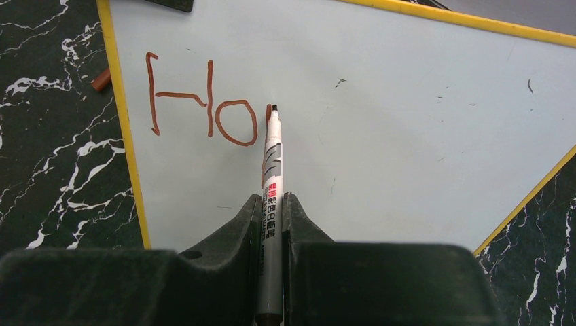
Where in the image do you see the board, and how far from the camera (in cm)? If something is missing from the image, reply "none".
407,136, 21.8 cm
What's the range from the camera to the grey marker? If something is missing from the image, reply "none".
Roughly 15.7 cm.
